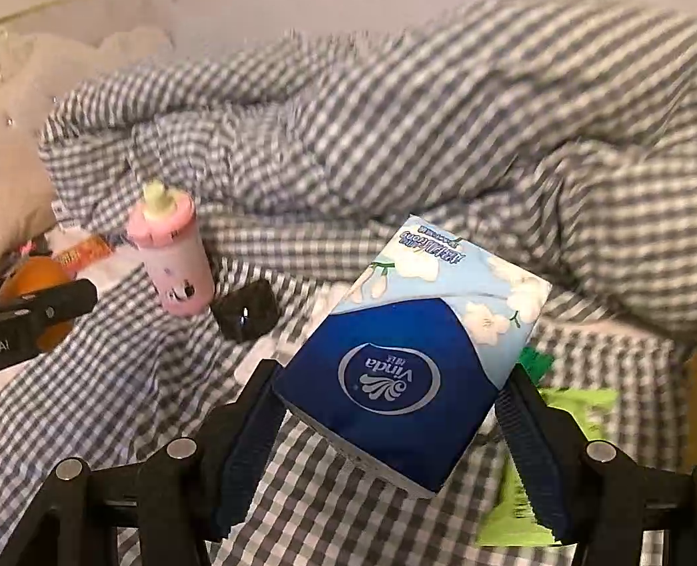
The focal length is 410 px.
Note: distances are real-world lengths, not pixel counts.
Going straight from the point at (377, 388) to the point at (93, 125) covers 65.7 centimeters.
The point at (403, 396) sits 9.9 centimeters from the camera.
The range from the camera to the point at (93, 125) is 53.0 centimeters.
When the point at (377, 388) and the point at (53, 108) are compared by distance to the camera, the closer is the point at (377, 388).
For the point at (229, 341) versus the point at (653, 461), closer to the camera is the point at (653, 461).
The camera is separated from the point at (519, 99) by 30.7 centimeters.
